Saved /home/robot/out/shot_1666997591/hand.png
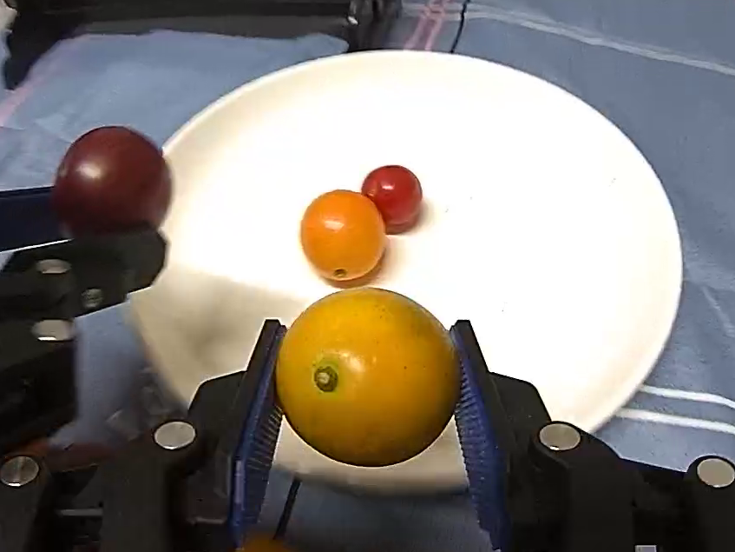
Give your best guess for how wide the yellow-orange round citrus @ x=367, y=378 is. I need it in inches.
1.3

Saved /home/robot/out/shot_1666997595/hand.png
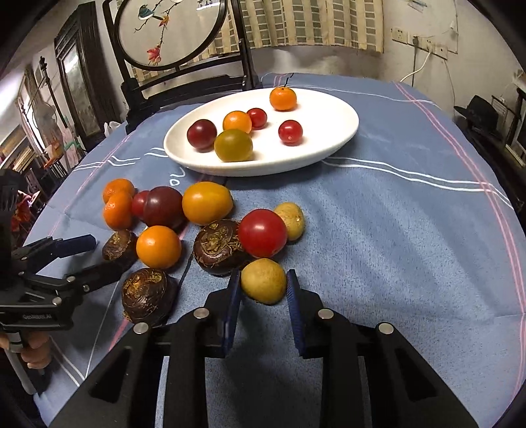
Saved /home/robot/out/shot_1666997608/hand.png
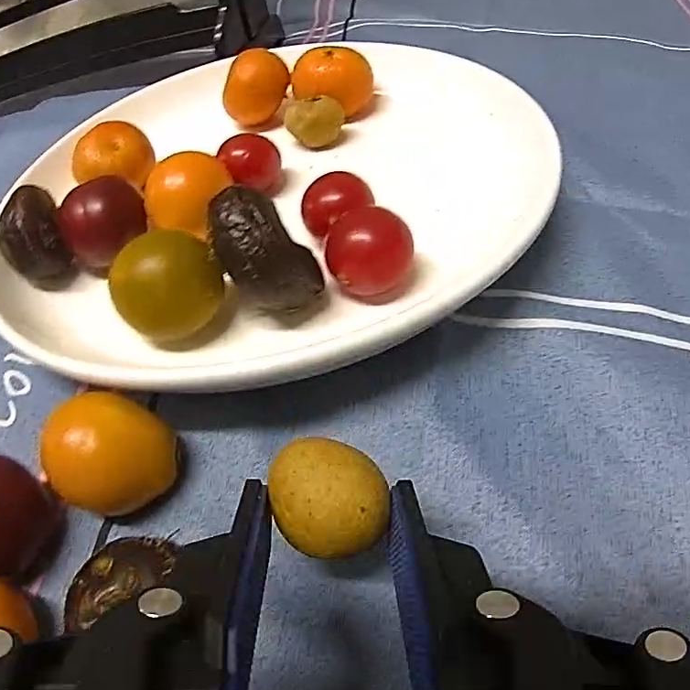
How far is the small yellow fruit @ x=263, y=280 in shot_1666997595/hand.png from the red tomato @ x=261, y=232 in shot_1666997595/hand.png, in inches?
1.1

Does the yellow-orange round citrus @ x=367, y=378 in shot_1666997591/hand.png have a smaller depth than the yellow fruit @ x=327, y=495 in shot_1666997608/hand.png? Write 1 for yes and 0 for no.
1

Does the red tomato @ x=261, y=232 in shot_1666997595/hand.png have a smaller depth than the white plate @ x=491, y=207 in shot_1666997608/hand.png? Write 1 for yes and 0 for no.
1

